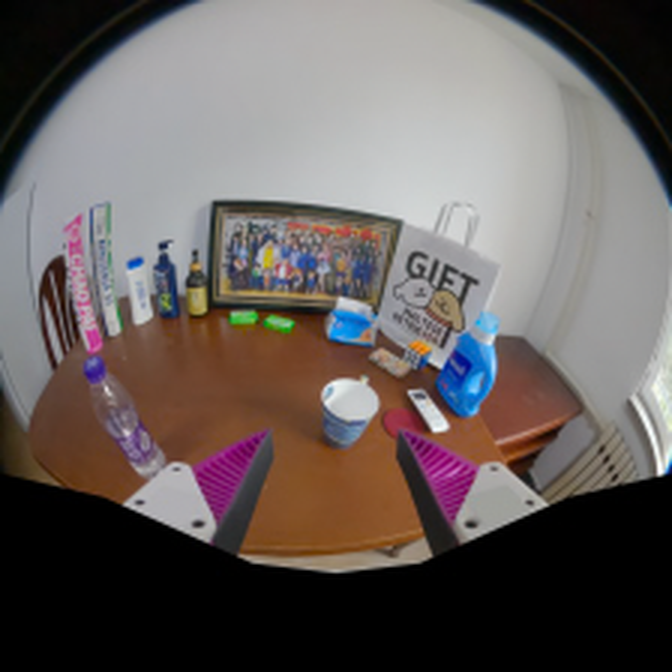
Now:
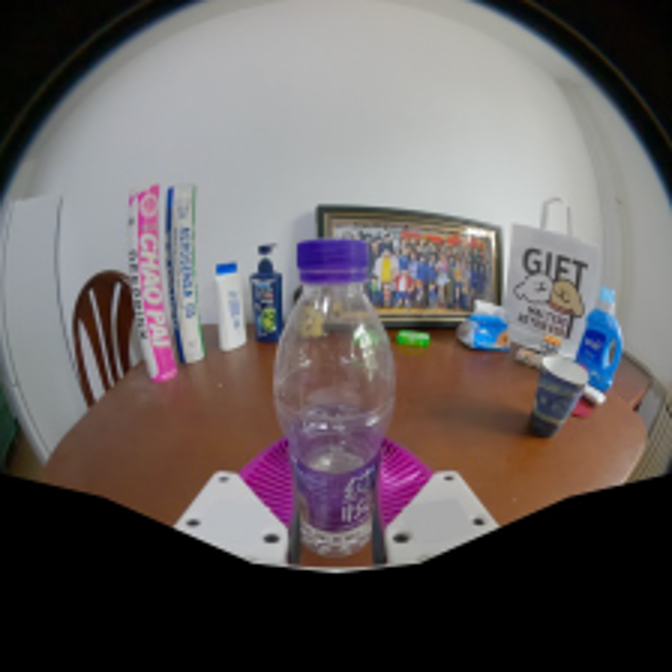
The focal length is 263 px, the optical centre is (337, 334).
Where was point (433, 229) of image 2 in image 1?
[323, 221]
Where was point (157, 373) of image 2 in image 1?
[90, 347]
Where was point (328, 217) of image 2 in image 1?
[221, 210]
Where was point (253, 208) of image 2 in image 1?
[166, 200]
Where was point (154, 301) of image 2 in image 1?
[83, 299]
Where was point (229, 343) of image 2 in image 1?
[138, 320]
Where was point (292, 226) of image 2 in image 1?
[195, 215]
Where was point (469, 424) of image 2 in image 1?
[268, 415]
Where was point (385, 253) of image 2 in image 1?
[268, 243]
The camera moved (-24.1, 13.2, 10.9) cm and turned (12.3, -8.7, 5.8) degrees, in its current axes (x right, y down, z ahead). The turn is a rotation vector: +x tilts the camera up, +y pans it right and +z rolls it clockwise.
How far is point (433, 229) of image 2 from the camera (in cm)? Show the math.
In image 1: (323, 221)
Lens distortion: too large to triangulate
Depth by eye ≈ 70.2 cm
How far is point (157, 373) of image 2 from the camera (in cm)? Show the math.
In image 1: (90, 347)
Lens distortion: too large to triangulate
Depth by eye ≈ 42.2 cm
